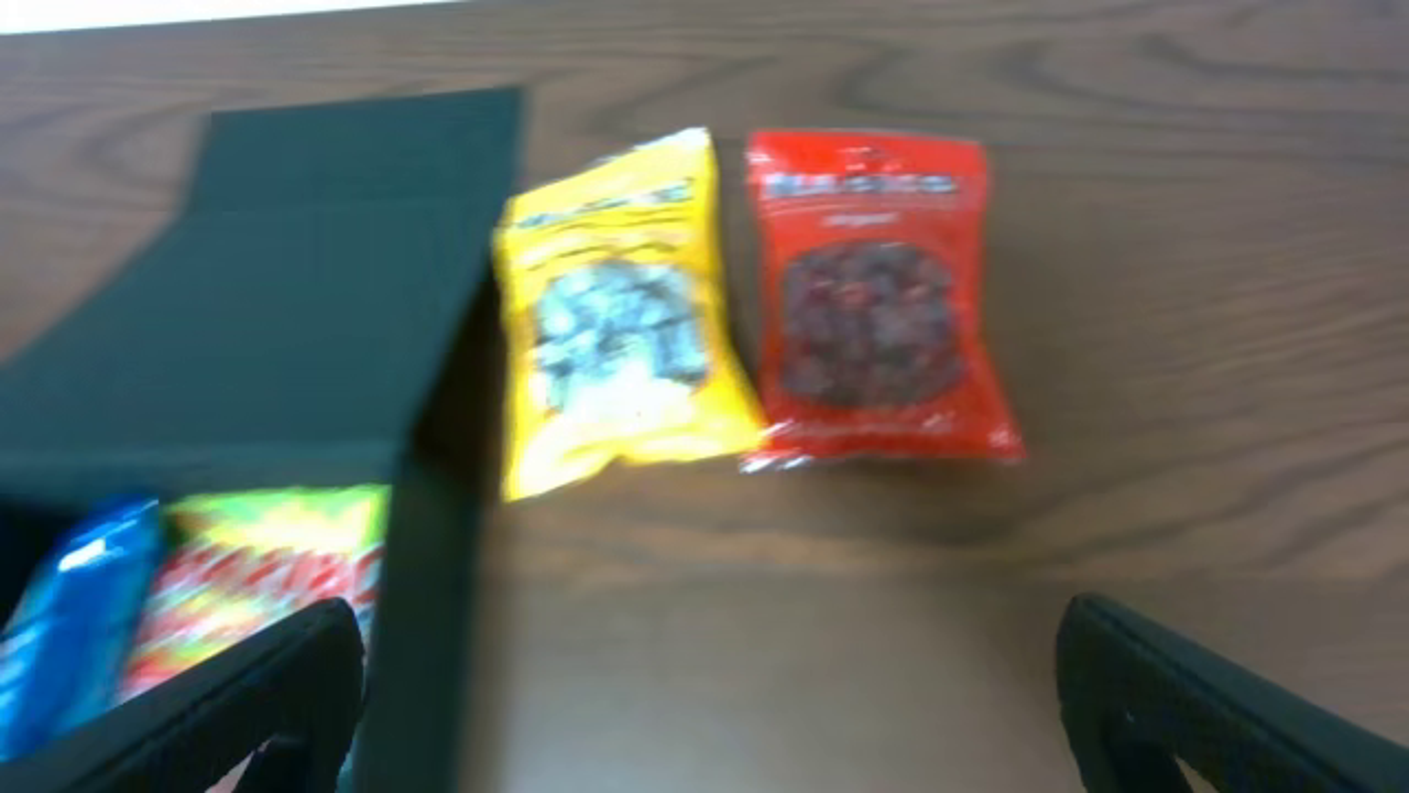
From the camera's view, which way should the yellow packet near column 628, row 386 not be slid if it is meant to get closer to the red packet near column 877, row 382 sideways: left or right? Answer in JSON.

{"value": "left"}

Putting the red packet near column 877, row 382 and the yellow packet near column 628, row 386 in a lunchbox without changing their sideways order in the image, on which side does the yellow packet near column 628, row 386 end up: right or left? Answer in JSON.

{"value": "left"}

